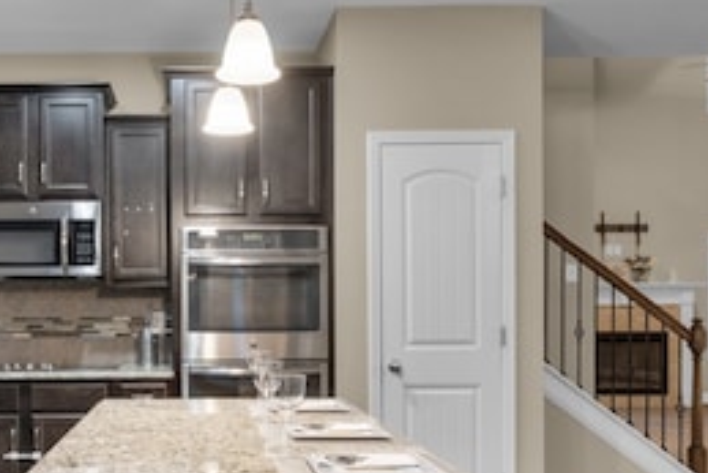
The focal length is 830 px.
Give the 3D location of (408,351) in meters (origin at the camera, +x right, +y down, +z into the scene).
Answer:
(0.25, 0.60, 4.37)

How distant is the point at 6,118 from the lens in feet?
14.5

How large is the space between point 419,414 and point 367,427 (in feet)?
7.16

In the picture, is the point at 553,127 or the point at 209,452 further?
the point at 553,127

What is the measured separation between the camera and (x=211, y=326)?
169 inches

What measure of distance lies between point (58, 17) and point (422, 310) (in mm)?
2482

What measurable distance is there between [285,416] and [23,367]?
274cm

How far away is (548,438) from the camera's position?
5.19m

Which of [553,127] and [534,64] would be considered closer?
[534,64]

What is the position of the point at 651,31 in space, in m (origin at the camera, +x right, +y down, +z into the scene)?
(1.59, -1.12, 5.22)

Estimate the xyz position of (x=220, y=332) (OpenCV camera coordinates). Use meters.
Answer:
(-0.71, 0.51, 4.28)

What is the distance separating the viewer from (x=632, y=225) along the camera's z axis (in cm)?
1090

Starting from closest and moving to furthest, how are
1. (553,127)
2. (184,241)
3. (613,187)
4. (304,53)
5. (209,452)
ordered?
(209,452)
(184,241)
(304,53)
(553,127)
(613,187)

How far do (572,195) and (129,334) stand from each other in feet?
13.6

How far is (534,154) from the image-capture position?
4.60 m

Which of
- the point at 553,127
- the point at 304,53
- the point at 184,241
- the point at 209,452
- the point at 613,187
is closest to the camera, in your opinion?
the point at 209,452

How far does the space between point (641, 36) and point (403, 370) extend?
8.00 feet

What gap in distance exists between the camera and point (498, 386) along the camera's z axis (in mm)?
4457

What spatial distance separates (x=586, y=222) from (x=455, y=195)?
3208 mm

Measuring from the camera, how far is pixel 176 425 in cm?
226

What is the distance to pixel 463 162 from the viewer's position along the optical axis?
4524 millimetres

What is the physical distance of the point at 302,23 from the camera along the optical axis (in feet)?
15.4
